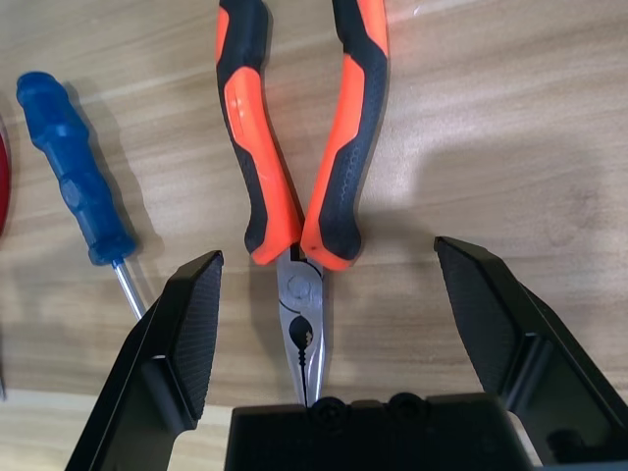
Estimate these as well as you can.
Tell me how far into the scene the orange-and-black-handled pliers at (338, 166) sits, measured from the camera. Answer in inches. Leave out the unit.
4.9

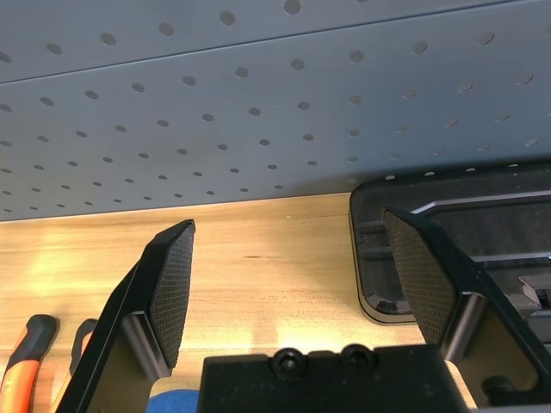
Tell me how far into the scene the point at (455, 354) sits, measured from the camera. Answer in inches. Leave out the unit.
3.4

